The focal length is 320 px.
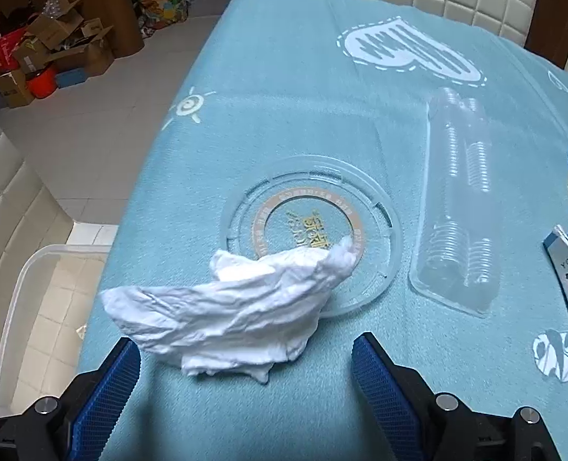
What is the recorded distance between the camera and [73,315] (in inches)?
15.71

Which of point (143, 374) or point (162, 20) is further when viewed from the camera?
point (162, 20)

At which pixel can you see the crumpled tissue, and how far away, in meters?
[236, 311], 0.090 meters

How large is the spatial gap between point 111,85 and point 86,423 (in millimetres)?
1985

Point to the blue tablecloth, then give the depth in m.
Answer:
[299, 70], 0.244 m

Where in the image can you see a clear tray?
[459, 206]

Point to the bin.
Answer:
[36,311]

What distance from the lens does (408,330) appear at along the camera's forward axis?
0.140 meters

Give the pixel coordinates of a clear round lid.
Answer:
(309,232)

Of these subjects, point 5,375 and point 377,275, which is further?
point 5,375

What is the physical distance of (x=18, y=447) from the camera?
0.131ft

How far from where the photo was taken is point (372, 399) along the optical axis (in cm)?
9.5

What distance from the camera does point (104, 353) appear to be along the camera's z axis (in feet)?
0.424

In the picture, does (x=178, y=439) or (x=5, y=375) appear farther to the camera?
(x=5, y=375)

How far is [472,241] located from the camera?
14.4 centimetres

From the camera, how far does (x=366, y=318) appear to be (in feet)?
0.465

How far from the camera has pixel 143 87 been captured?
1.514 m

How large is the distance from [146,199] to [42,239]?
416 millimetres

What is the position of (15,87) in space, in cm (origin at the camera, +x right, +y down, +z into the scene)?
(-171.3, -100.2, 140.9)

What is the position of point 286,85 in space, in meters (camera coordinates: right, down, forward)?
(0.004, -0.113, 0.232)

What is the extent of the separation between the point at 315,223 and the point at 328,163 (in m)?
0.044

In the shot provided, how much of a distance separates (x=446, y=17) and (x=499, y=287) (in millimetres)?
550
